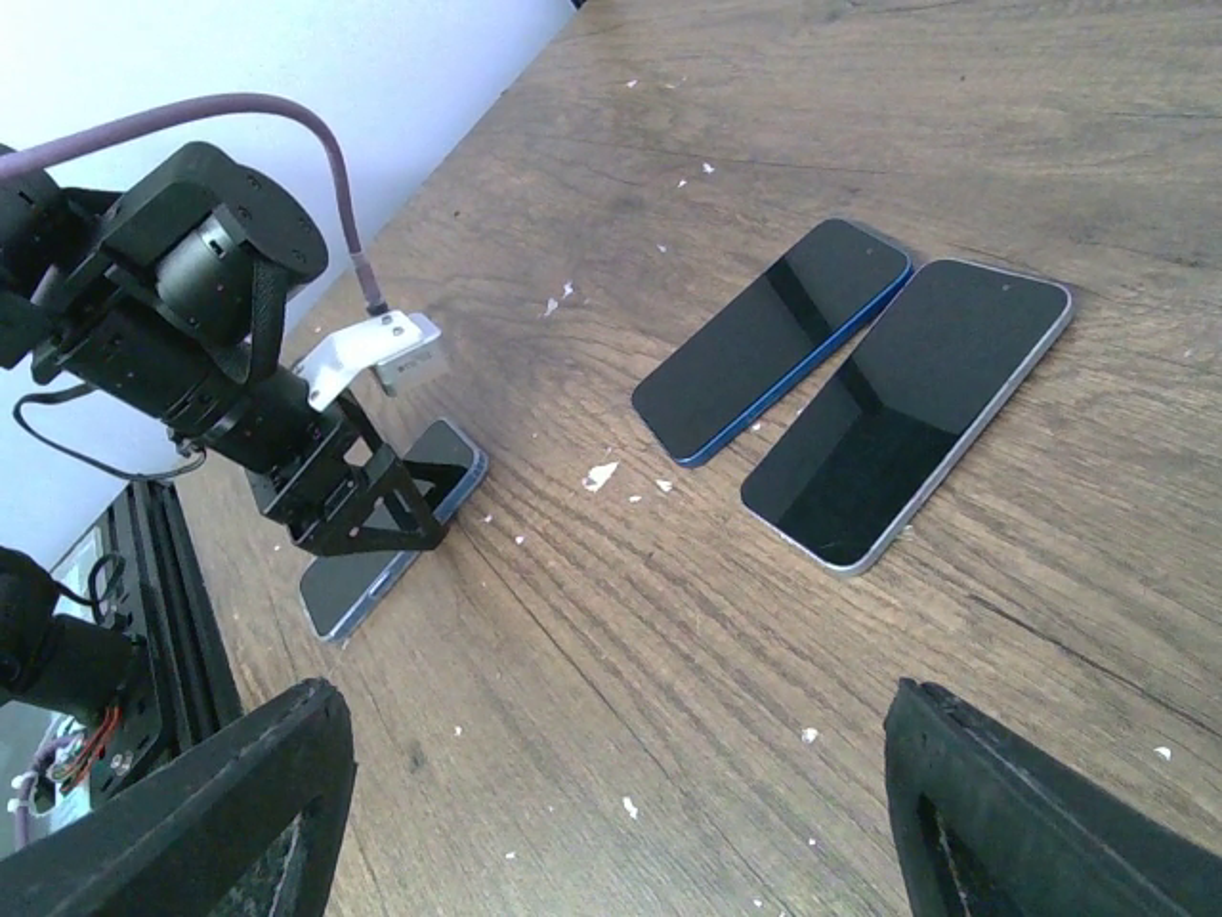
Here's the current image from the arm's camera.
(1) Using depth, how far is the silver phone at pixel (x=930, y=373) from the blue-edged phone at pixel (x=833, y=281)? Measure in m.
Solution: 0.080 m
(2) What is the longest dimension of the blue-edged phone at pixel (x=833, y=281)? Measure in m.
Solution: 0.147 m
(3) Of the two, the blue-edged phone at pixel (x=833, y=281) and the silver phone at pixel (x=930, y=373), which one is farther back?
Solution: the blue-edged phone
